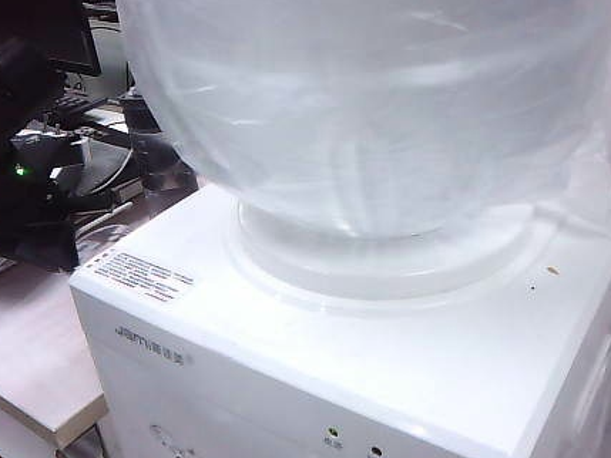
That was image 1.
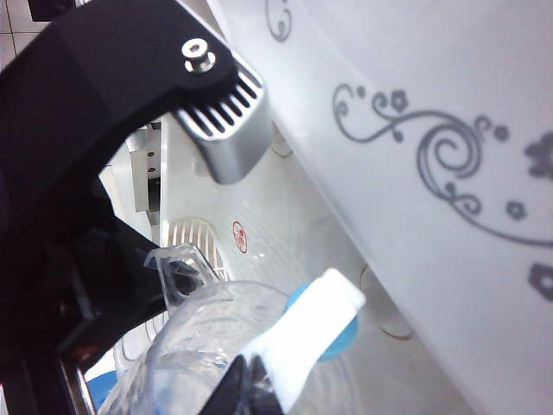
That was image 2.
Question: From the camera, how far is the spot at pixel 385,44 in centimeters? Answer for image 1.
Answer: 25.8

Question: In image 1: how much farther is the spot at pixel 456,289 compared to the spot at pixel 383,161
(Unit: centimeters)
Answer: 7.0

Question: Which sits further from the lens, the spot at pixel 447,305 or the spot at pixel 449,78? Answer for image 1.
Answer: spot at pixel 447,305

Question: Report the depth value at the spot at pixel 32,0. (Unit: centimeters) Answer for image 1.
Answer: 100.6

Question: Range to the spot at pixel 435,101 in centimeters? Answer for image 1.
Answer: 27.5

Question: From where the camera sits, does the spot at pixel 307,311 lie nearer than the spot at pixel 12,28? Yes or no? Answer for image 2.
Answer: Yes

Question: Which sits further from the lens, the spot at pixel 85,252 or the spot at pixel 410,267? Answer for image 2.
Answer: spot at pixel 85,252

